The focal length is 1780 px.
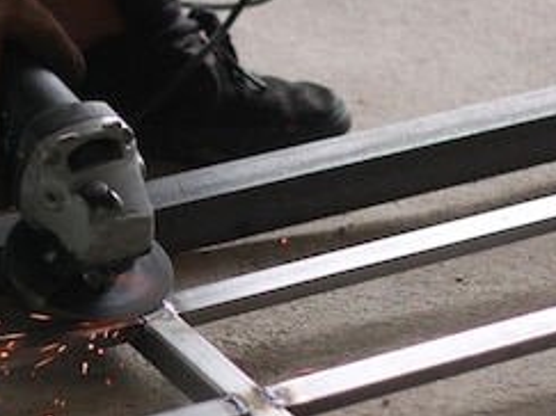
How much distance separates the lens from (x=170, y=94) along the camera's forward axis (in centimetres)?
163

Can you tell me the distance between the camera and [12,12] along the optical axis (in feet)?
4.26

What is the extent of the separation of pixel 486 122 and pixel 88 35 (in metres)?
0.37

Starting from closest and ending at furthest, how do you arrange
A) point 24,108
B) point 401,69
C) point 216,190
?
point 24,108, point 216,190, point 401,69

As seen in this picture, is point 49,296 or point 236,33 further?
point 236,33

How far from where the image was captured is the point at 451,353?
4.23 feet

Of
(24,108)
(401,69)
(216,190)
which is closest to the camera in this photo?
(24,108)

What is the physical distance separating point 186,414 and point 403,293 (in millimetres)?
307

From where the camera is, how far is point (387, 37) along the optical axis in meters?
1.97

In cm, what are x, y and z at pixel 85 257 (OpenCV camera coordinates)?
(-14, 3, 125)

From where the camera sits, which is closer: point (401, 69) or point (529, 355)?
point (529, 355)

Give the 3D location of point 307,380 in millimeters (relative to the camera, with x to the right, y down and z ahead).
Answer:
(21, 123, 1270)

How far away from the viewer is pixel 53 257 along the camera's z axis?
1313 mm

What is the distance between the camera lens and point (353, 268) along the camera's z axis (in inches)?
55.2

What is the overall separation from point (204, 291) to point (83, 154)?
0.19 meters

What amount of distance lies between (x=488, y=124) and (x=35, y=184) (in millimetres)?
496

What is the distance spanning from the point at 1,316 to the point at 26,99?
0.24 m

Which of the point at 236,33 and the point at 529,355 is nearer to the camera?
the point at 529,355

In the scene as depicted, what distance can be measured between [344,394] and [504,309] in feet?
0.81

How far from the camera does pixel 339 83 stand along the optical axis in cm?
187

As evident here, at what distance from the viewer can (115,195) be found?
4.03 feet

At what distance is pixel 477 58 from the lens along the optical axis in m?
1.92

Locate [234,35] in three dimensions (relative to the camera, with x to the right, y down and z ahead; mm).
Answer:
(-48, -189, 1965)
